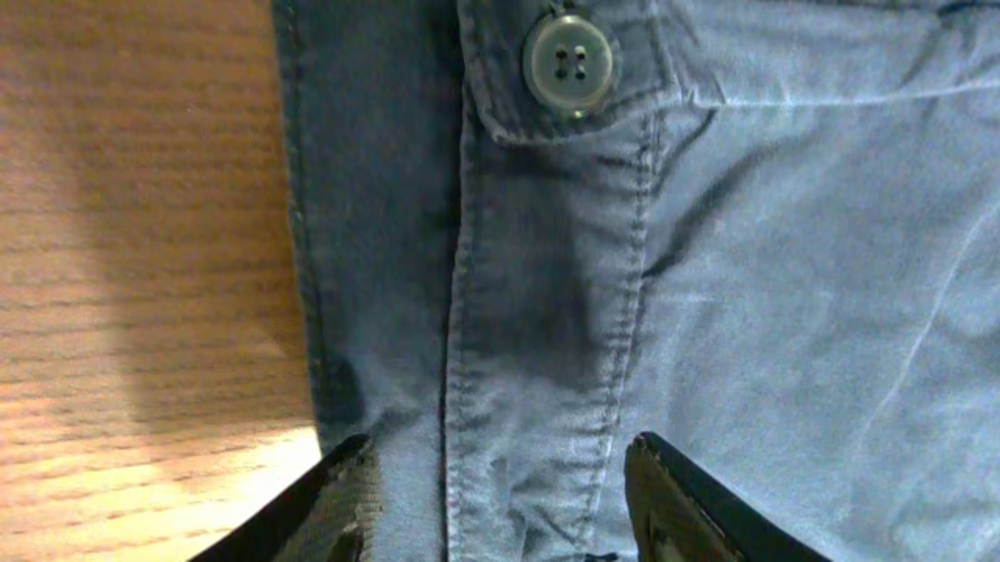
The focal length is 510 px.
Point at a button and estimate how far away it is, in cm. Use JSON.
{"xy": [567, 61], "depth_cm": 9.2}
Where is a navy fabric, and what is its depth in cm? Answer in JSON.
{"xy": [703, 275], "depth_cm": 11.5}
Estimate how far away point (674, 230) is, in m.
0.109
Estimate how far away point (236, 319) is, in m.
0.094
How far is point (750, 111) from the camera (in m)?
0.106
